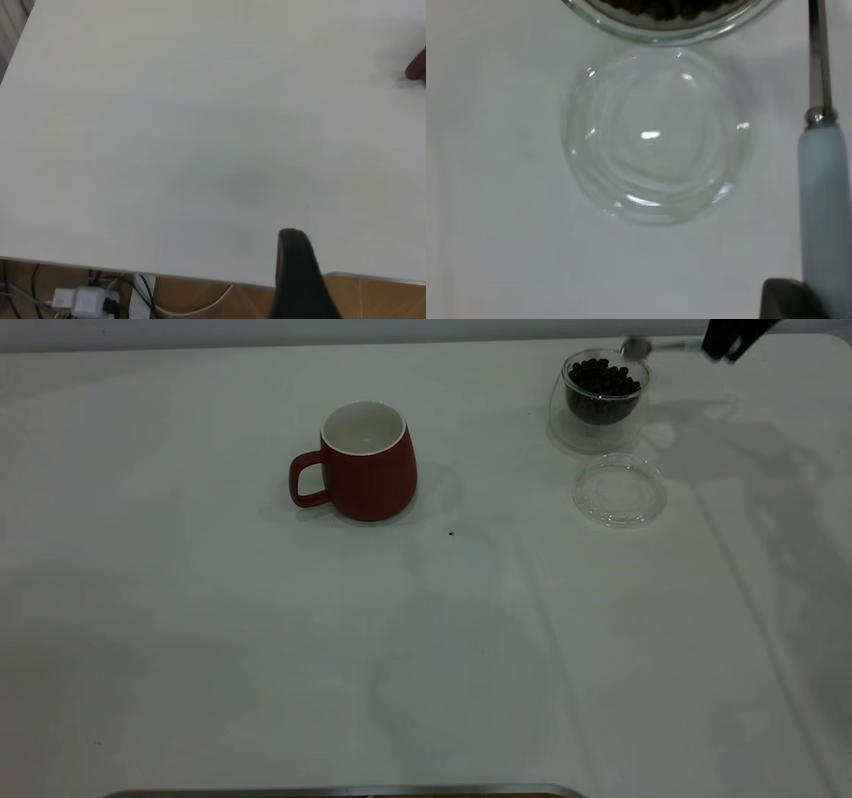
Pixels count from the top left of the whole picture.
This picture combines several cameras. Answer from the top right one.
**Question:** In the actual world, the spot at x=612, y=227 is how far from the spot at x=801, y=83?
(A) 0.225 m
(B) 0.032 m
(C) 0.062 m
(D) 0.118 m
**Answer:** (D)

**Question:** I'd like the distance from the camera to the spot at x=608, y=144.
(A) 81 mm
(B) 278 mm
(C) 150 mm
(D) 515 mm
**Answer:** (B)

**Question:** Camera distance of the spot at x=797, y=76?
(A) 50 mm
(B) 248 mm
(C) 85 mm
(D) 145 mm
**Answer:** (B)

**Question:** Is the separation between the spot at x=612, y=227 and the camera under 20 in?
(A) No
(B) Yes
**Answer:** (B)

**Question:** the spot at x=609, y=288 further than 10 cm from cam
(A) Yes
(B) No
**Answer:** (A)

